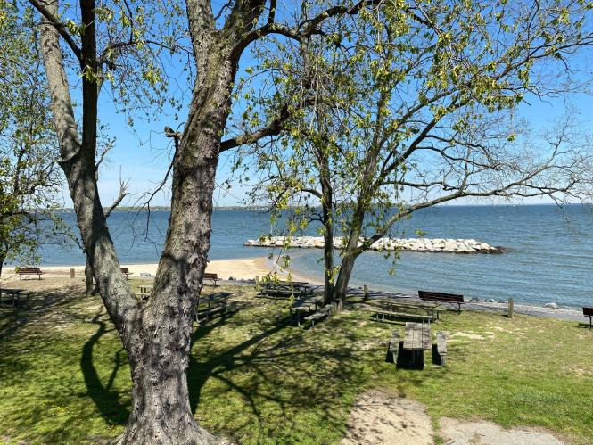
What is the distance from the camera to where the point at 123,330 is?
6.23 m

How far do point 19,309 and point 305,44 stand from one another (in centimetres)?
1659

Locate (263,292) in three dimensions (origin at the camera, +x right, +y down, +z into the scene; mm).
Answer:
(-1366, 2879, 18297)

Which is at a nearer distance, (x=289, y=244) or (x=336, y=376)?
(x=289, y=244)

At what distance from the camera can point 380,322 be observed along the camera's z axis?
14695 mm

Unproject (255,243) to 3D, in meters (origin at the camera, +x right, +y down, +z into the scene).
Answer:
(-6.29, 3.14, 67.75)

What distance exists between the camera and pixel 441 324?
574 inches

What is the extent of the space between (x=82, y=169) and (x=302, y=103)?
3.51 m

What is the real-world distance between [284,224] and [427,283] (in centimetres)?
2812

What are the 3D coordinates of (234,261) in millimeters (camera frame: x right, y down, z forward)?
(-6508, 4150, 46750)

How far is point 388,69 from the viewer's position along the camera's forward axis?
605cm

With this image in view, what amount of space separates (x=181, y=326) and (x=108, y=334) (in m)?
8.62

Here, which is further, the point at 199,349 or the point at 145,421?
the point at 199,349

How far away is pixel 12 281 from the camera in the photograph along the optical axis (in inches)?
1020

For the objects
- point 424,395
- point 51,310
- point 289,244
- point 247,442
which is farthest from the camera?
point 51,310

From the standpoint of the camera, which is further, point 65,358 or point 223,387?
point 65,358

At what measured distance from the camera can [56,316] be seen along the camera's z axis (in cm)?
1622

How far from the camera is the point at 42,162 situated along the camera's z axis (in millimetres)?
14375

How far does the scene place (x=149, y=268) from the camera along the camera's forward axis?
3875 centimetres

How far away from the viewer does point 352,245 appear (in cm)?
1489

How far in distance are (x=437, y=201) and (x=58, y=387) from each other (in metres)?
12.4

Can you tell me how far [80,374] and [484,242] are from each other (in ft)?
205

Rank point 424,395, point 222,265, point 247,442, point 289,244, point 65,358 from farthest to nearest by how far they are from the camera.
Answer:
point 222,265
point 65,358
point 424,395
point 247,442
point 289,244
